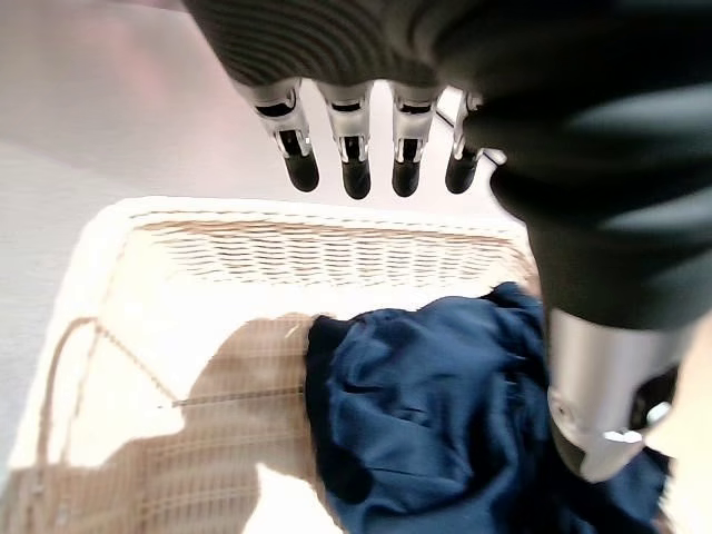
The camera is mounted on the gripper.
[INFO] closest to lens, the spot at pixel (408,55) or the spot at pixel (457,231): the spot at pixel (408,55)
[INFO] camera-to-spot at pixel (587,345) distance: 2.7 inches
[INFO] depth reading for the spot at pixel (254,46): 2.9 inches
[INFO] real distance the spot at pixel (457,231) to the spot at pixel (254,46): 9.1 inches
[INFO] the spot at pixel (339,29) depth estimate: 2.6 inches
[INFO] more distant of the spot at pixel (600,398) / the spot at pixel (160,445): the spot at pixel (160,445)
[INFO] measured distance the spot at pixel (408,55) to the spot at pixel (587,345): 2.6 inches
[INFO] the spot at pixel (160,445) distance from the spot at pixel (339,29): 10.1 inches
